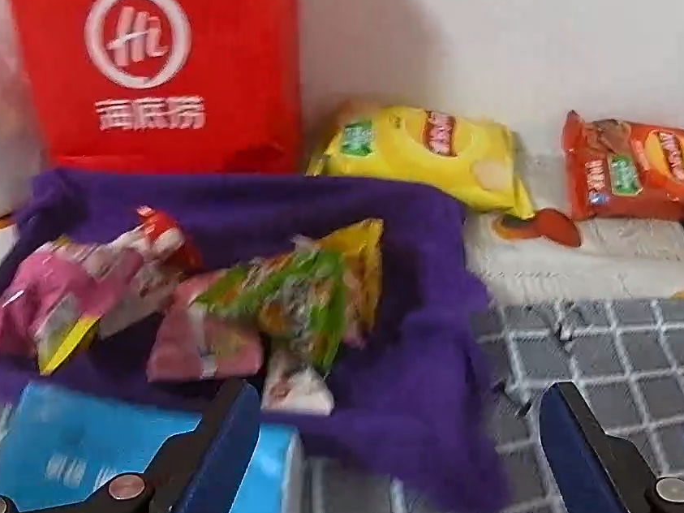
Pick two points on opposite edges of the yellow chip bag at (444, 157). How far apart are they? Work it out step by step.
Actual size ≈ 16.0 cm
Edges: (336, 134), (515, 172)
Size in pixels = √((515 - 336)² + (172 - 134)²) = 183 px
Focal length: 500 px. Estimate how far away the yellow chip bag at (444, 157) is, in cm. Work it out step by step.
Distance = focal length · actual size / size in pixels = 500 · 16.0 / 183 = 43.7 cm
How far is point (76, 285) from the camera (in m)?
0.26
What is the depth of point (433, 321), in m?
0.29
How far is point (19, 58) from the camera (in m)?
0.34
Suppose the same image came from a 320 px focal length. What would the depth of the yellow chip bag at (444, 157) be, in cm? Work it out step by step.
Distance = focal length · actual size / size in pixels = 320 · 16.0 / 183 = 28.0 cm
